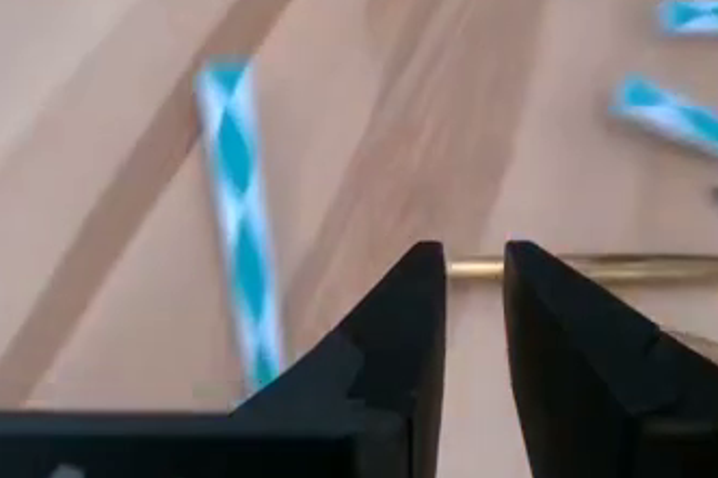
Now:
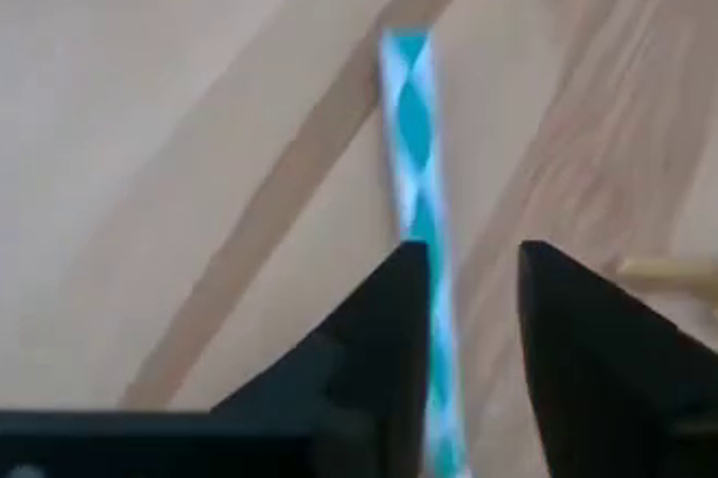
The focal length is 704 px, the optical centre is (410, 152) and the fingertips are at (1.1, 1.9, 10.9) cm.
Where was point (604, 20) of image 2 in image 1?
[418, 39]
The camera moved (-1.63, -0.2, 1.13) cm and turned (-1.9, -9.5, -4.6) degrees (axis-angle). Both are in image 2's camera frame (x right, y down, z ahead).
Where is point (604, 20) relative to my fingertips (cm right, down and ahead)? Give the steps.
In image 1: (418, 39)
Lens distortion: small
Without the rotation = (418, 39) rotated by (1.9, 9.5, 4.6) degrees = (547, 19)
Parallax in x = 547 - 604 = -57 px
Pixels from centre = 547 - 410 = 137 px
Depth = (focal length * move right - pixels from centre * move ahead) / parallax = (704 * (-1.63) - 137 * 1.13) / (-57) = (-1147.52 - 154.81) / (-57) = -1302.33 / (-57) = 22.8 cm
Right of the camera = (x - centre x) * depth / focal length = (604 - 410) * 22.8 / 704 = 6.3 cm
Down from the camera = (y - centre y) * depth / focal length = (20 - 152) * 22.8 / 704 = -4.3 cm
Offset = (right, down, depth) - fingertips = (6.3, -4.3, 22.8) - (1.1, 1.9, 10.9) = (5.2, -6.2, 11.9) cm
Between the fingers? no
